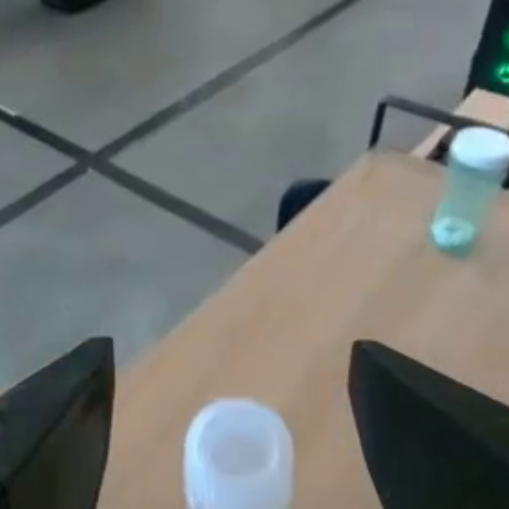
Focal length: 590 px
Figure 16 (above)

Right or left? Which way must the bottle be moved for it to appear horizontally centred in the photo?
left
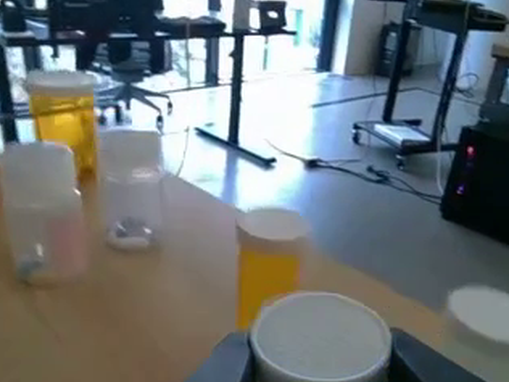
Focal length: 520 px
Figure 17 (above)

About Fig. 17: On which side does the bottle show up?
left
